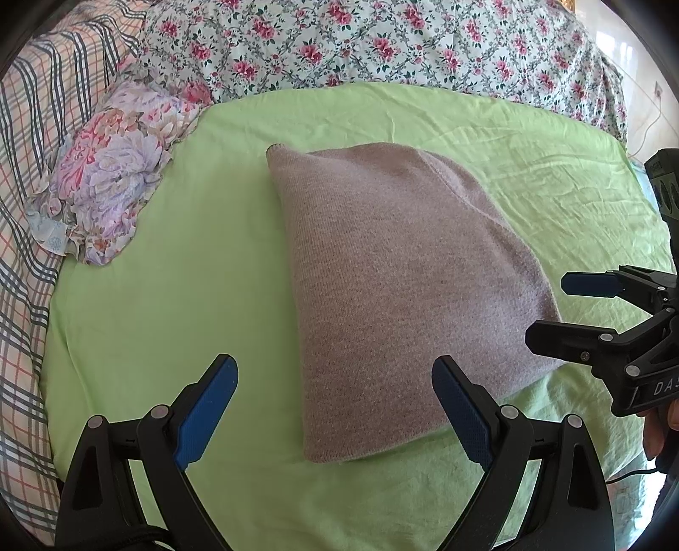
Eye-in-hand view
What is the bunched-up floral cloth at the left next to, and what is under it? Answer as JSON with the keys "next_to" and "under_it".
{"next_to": "plaid fabric", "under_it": "green sheet"}
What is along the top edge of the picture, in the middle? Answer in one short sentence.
It is a white fabric with a pink and red floral pattern.
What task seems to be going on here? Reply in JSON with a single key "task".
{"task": "folding or handling a knitted garment with grippers"}
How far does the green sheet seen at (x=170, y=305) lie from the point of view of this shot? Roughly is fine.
It's about 235 millimetres away.
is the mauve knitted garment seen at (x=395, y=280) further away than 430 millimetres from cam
no
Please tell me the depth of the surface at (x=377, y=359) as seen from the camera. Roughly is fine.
It's about 155 millimetres away.
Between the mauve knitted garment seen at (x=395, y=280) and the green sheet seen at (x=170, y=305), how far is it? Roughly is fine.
My estimate is 225 millimetres.
